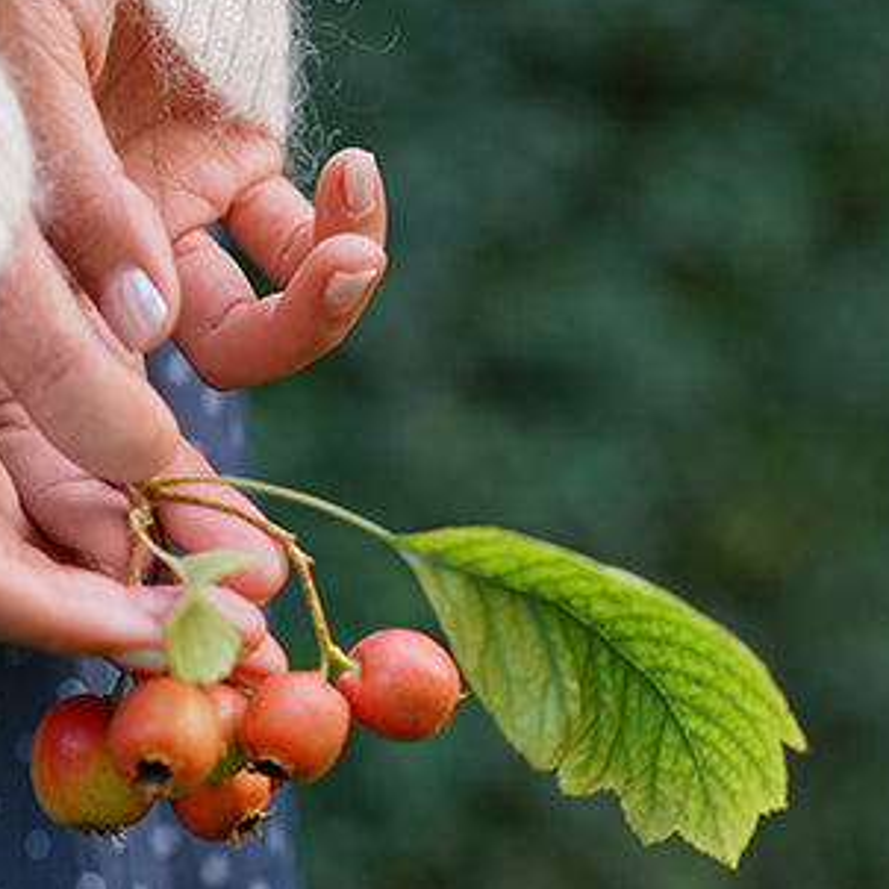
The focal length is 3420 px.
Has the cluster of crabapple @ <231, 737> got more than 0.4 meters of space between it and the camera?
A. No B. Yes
B
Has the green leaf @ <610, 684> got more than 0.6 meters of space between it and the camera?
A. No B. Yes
B
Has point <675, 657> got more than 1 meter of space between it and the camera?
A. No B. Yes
A
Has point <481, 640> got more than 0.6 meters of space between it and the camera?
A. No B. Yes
B
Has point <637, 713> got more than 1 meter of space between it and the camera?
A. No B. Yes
A
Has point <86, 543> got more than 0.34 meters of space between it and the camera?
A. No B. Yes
B
